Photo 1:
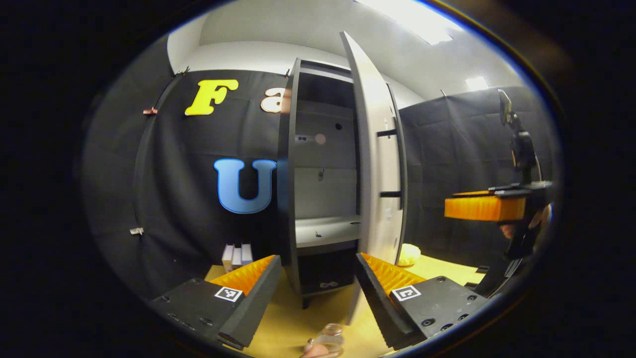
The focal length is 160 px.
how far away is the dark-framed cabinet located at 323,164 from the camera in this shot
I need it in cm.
70.6 cm
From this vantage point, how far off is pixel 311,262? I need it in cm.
58.6 cm
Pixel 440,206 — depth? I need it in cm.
91.3 cm
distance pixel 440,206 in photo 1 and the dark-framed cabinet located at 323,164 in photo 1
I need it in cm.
96.7 cm
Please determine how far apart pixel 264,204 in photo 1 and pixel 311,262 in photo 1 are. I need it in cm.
37.8 cm
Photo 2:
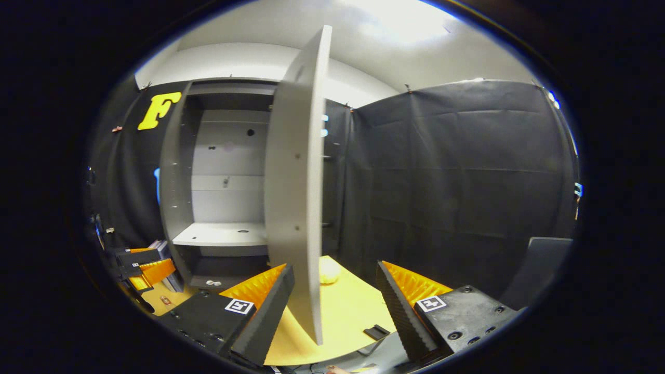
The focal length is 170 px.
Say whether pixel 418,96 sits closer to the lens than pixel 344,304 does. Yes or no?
no
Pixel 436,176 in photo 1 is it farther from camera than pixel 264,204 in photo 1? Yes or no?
yes
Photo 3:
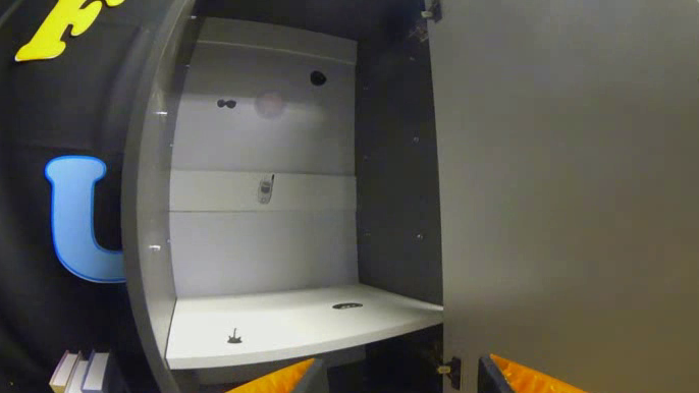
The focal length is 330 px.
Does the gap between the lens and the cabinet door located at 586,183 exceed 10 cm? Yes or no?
yes
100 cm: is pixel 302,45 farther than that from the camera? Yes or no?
no
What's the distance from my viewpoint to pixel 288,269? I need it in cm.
59.8 cm
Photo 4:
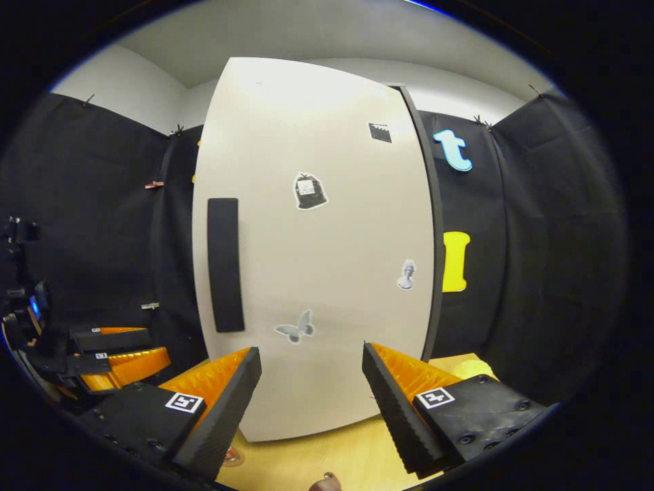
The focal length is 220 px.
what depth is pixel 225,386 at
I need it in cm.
8.3 cm
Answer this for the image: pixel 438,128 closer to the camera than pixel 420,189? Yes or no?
no
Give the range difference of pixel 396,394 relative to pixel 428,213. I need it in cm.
-24.3 cm
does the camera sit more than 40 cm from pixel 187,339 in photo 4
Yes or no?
yes
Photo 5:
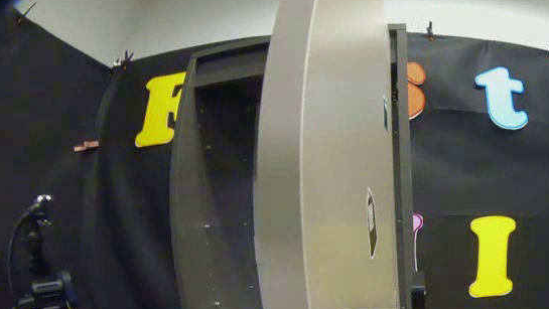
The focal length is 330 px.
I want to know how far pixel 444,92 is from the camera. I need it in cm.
93.5 cm
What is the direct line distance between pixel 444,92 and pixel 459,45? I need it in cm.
24.5 cm
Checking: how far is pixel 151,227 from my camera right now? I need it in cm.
99.2 cm
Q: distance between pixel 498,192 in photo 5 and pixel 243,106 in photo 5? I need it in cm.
80.2 cm
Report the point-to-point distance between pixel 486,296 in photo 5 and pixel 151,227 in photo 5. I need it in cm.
110.6 cm
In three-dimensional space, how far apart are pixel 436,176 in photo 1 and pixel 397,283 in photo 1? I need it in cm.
123.3 cm
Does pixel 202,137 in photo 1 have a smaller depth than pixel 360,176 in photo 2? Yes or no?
yes
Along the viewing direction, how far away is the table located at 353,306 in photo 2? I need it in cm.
51.5 cm
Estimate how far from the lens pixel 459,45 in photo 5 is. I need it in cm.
97.6 cm
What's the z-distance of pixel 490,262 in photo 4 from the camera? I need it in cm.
83.8 cm
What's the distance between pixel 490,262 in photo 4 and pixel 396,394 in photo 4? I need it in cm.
107.3 cm
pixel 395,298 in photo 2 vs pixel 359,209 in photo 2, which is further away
pixel 359,209 in photo 2
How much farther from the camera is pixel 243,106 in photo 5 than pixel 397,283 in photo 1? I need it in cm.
71.2 cm
